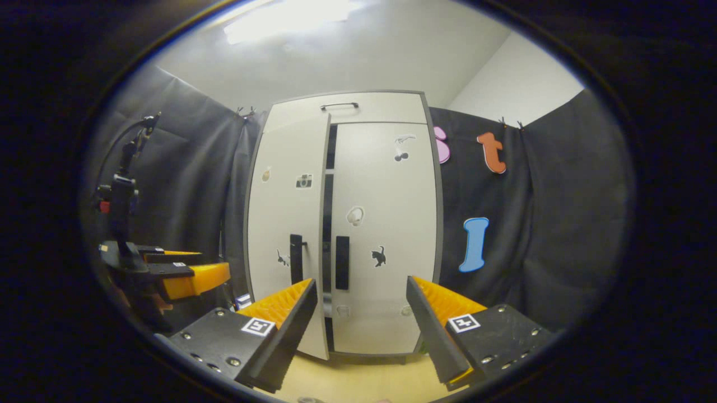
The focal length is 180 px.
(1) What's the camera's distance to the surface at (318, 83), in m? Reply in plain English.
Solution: 1.549 m, roughly.
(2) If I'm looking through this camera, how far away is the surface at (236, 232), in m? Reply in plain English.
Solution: Roughly 0.777 m from the viewpoint.
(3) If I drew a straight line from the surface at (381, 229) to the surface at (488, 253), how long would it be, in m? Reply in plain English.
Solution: 0.742 m or so.
